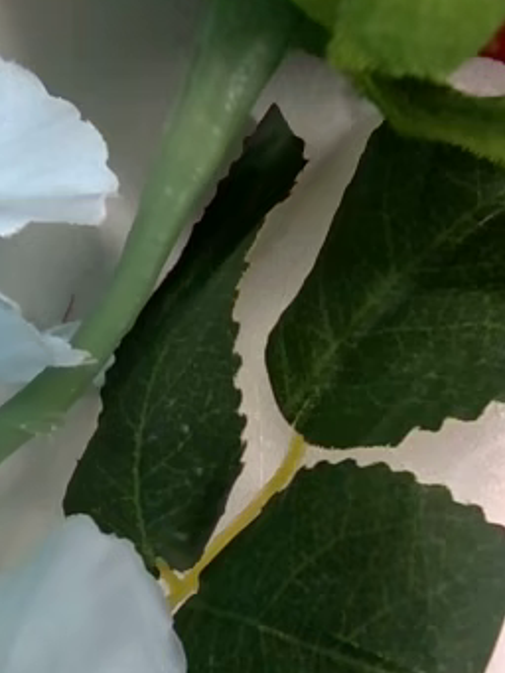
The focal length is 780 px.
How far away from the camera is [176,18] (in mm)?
93

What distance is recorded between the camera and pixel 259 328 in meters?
0.100

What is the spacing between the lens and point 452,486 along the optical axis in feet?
0.355

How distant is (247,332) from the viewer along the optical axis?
9.9cm

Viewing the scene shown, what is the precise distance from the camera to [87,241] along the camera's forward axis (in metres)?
0.096

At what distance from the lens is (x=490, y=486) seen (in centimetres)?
10.9

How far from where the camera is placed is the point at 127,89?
9.4cm

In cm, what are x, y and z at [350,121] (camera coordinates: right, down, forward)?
(1.2, -2.6, 9.8)

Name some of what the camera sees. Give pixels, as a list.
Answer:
- rose stem [186,164]

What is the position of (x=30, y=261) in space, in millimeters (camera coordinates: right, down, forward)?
(-28, -9, 95)

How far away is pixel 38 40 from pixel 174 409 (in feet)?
0.151

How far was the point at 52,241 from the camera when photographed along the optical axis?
0.095 metres

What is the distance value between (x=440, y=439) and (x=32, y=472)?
0.054m

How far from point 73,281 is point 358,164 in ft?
0.123
